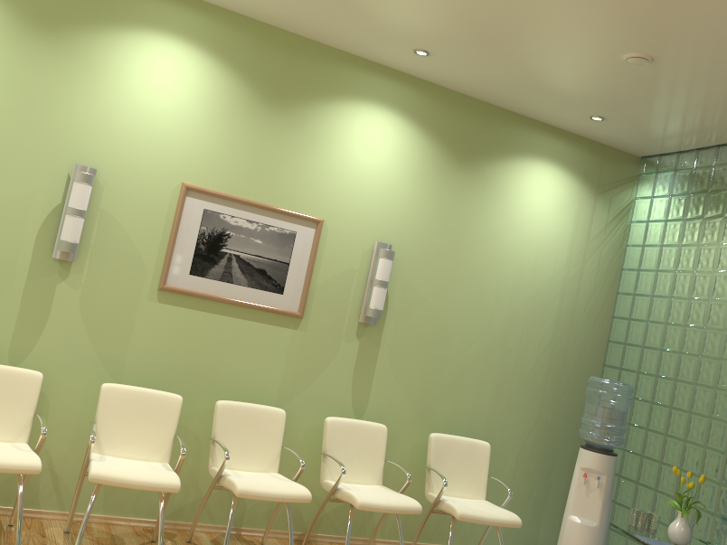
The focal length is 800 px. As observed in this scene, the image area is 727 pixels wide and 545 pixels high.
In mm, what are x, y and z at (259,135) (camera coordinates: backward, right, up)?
(-5287, -693, 912)

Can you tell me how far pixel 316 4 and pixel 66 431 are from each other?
9.81 feet

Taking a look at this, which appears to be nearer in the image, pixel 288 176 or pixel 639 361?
pixel 288 176

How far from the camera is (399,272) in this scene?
5.77 metres

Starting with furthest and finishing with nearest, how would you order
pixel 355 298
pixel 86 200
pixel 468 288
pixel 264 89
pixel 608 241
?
pixel 608 241 → pixel 468 288 → pixel 355 298 → pixel 264 89 → pixel 86 200

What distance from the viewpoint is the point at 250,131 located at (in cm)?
526

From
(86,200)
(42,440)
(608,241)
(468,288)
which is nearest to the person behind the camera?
(42,440)

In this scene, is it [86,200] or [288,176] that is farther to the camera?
[288,176]

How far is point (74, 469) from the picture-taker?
4.88m

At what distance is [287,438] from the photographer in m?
5.46

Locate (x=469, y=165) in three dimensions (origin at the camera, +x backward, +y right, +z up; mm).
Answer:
(-5985, 792, 797)

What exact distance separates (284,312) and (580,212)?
2603mm

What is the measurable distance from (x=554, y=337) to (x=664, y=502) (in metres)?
1.42

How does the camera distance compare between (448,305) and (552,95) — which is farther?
(448,305)

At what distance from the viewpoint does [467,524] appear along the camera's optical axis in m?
6.09

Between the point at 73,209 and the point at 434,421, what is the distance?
116 inches

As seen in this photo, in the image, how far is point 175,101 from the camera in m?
5.05

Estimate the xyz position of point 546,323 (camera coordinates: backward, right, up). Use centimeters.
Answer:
(-633, 144, -40)

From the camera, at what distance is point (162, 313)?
507 cm

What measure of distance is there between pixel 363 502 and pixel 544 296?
2349 millimetres

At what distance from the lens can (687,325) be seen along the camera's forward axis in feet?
19.2

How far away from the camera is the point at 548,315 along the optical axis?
634cm

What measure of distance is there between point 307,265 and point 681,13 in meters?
2.76
